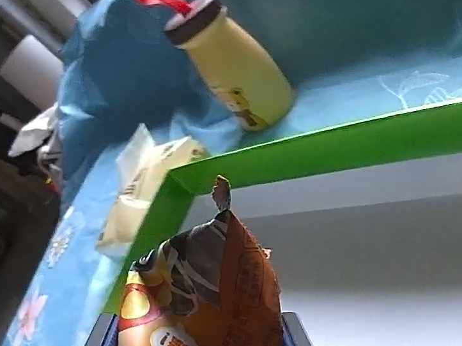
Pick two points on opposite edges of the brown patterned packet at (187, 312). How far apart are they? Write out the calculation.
Actual size ~ 4.7 cm
Opposite edges: (121, 306), (280, 321)
Apparent size = sqrt((280 - 121)**2 + (321 - 306)**2) = 160 px
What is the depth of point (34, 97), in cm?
110.8
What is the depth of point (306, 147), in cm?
22.4
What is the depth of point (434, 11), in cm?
26.9
